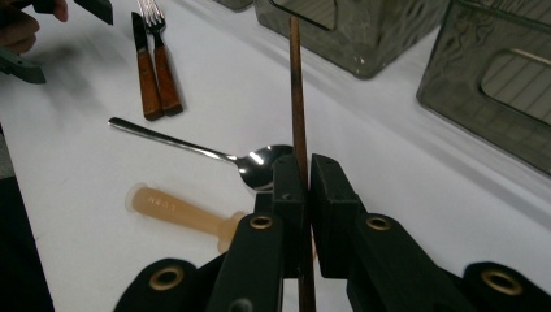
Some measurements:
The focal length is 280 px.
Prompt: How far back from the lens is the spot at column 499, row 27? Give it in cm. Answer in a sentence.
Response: The camera depth at the spot at column 499, row 27 is 13.7 cm.

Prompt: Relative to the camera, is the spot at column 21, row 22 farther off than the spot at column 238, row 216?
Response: Yes.

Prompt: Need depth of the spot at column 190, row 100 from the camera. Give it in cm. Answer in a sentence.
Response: The camera sees the spot at column 190, row 100 at a depth of 25.0 cm.

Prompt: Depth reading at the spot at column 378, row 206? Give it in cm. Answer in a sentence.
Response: The estimated depth of the spot at column 378, row 206 from the camera is 17.1 cm.

